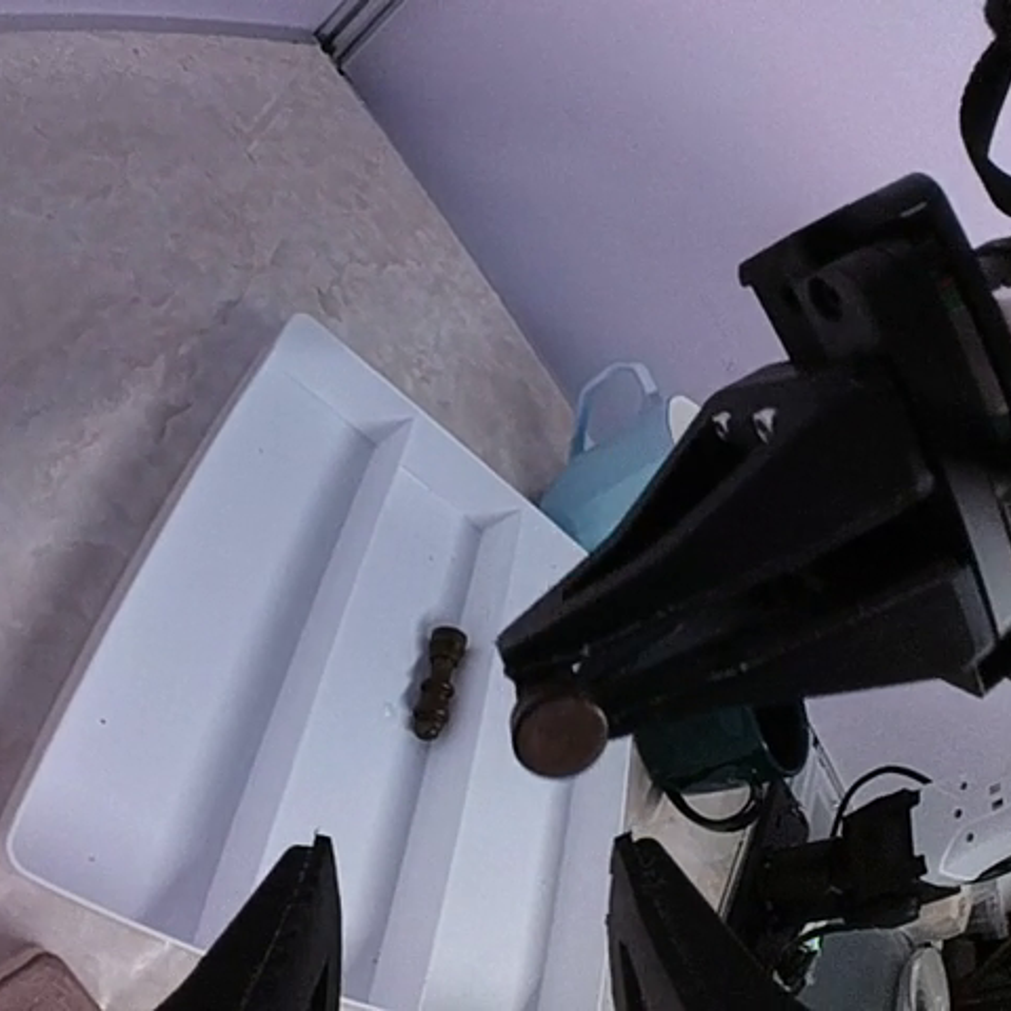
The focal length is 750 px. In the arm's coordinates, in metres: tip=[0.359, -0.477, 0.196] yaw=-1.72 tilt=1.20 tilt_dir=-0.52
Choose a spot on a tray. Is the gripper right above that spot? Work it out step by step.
Tray: pixel (253, 698)
Spot straight below the gripper: (98, 892)
Gap right in the picture ≈ 0.052 m
Gap up in the picture ≈ 0.085 m
Picture right, in the arm's axes = (cos(yaw), sin(yaw)) = (cos(-1.72), sin(-1.72)) = (-0.149, -0.989)
Picture up, in the arm's axes = (-sin(yaw), cos(yaw)) = (0.989, -0.149)
Move = gap right * picture right + gap up * picture up = 0.052 * (-0.149, -0.989) + 0.085 * (0.989, -0.149) = (0.076, -0.064) m
Goal = tip + move = (0.359, -0.477) + (0.076, -0.064) = (0.435, -0.541) m
Length of the move = sqrt(0.076^2 + (-0.064)^2) = 0.099 m
Lined up (within 0.02 m)? 0.099 >= 0.02, so no
